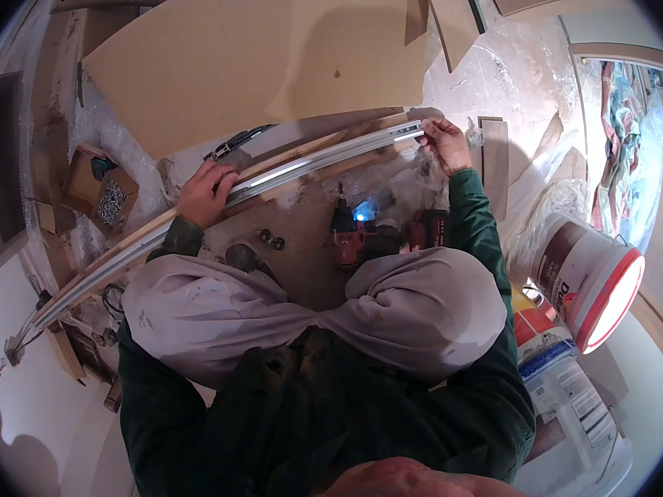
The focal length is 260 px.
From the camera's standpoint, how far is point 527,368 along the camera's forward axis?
0.339 metres

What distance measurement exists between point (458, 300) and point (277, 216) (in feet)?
1.440

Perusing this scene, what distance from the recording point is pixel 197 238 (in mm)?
403

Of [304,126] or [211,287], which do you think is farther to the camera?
[304,126]

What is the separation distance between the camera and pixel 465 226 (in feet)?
1.260

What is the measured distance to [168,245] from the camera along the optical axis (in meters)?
0.360

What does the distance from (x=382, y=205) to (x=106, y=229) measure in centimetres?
73.2

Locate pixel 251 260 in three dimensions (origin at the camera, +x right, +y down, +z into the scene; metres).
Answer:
(-0.185, 0.027, 0.572)

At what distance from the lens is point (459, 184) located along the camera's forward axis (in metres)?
0.404

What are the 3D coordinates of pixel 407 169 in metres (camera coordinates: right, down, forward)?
(0.154, -0.160, 0.487)

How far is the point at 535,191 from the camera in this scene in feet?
1.704

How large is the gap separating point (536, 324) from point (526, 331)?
3.9 cm

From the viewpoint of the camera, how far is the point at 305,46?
25.1 centimetres

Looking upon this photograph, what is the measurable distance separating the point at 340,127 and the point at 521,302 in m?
0.582

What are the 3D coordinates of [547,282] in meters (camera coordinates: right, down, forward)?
(0.582, 0.092, 0.500)

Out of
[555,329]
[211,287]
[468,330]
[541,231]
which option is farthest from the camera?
[541,231]

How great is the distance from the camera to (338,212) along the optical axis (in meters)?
0.529

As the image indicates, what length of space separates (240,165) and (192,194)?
0.513 feet

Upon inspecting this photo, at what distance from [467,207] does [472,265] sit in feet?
0.640

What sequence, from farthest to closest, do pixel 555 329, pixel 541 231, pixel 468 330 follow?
pixel 541 231 > pixel 555 329 > pixel 468 330

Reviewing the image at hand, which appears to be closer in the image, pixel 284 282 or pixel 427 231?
pixel 427 231

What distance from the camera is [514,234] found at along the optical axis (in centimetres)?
57.7

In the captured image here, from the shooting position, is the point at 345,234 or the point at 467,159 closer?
the point at 467,159
